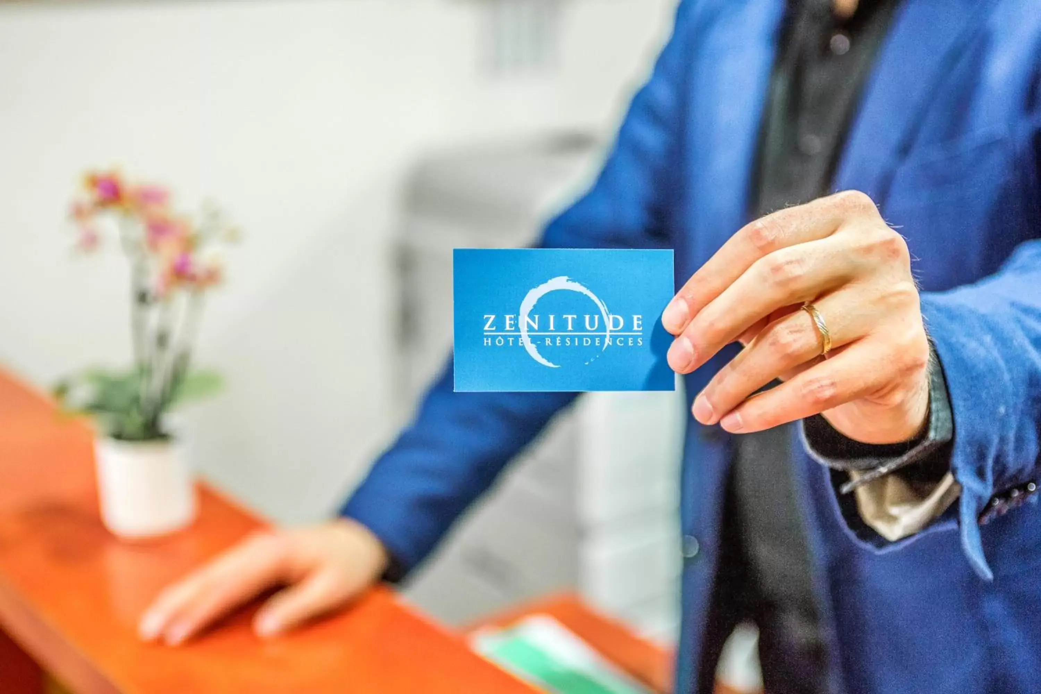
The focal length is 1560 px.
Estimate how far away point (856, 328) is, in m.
0.628
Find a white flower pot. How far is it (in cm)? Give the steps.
Position in the image: (144, 487)
Opposite edges: (98, 438), (182, 527)
Size in the image = √((182 - 98)² + (527 - 438)²) = 122 px
Real size ≈ 9.3 cm
Distance = focal length × real size / size in the image = 1560 × 9.3 / 122 = 118.9 cm
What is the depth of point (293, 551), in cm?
108.6
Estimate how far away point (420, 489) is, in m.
1.122
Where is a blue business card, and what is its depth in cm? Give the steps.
Position in the image: (560, 320)
Opposite edges: (456, 320), (660, 320)
Size in the image = 660 - 456 = 204 px
Real size ≈ 8.6 cm
Distance = focal length × real size / size in the image = 1560 × 8.6 / 204 = 65.8 cm
